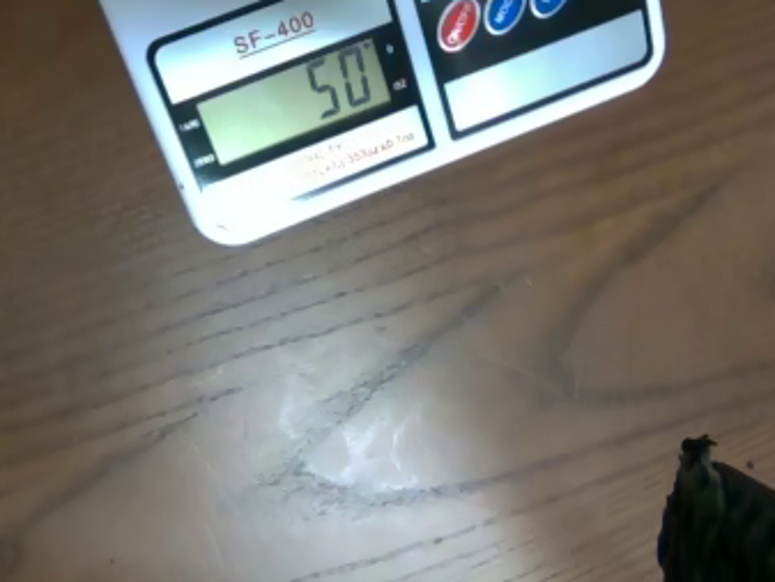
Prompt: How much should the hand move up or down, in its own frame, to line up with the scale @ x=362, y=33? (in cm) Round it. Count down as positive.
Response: -3

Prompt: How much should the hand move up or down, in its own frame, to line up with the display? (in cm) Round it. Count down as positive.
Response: -2

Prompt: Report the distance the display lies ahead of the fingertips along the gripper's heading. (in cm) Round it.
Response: 13

